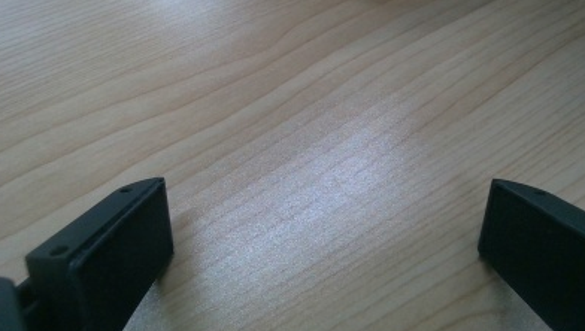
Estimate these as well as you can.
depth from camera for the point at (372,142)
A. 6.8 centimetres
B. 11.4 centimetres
B. 11.4 centimetres

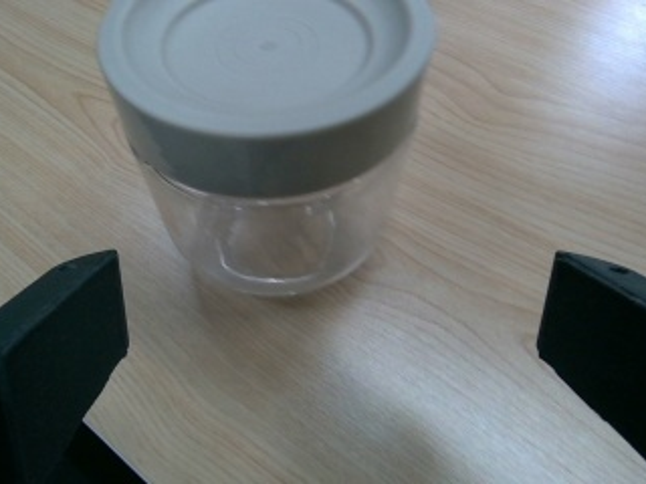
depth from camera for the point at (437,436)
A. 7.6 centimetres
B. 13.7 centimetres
B. 13.7 centimetres

